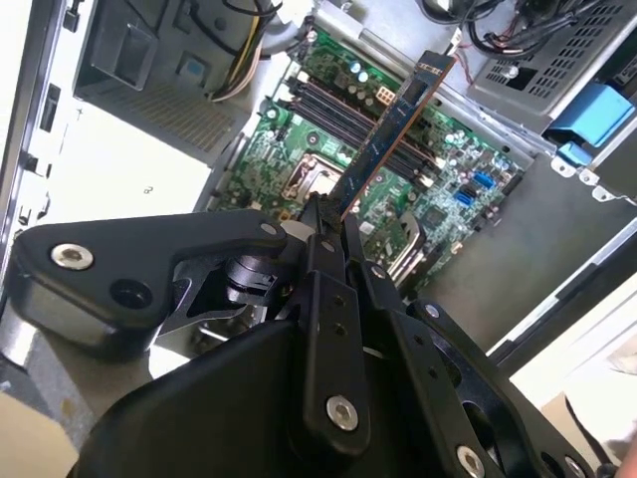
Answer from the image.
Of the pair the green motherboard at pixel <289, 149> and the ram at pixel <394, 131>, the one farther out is the green motherboard.
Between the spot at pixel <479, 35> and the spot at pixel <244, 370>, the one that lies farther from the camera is the spot at pixel <479, 35>.
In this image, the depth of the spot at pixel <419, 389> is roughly seven centimetres.
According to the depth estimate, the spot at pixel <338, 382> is seven centimetres from the camera.
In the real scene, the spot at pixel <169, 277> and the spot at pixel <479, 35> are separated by thirty-four centimetres, point to point.
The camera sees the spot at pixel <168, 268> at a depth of eight centimetres.
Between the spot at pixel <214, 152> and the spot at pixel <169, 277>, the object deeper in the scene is the spot at pixel <214, 152>.
